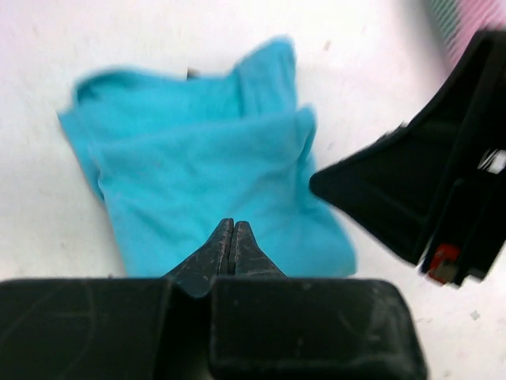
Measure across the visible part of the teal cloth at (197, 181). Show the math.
Physical size ≈ 17.9 cm
Opposite edges: (107, 208), (310, 149)
Size in the image = √((310 - 107)² + (208 - 149)²) = 211 px
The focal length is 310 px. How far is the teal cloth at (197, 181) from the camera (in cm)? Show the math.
Depth = focal length × physical size / size in the image = 310 × 17.9 / 211 = 26.3 cm
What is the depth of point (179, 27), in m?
0.334
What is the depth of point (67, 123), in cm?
25.7
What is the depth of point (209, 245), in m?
0.110
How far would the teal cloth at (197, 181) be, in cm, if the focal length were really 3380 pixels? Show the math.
Depth = focal length × physical size / size in the image = 3380 × 17.9 / 211 = 286.7 cm
